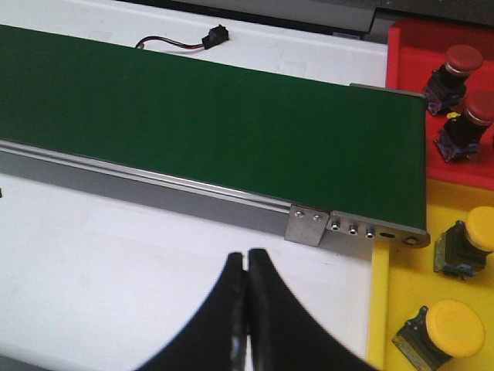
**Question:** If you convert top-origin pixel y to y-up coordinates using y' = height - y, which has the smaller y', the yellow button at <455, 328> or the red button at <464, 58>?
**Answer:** the yellow button

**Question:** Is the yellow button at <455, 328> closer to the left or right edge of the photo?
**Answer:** right

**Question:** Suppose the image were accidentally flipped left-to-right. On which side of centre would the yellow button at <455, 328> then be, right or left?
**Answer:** left

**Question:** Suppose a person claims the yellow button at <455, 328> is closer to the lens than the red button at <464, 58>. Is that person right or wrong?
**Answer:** right

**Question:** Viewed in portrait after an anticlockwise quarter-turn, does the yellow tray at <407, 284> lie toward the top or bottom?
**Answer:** top

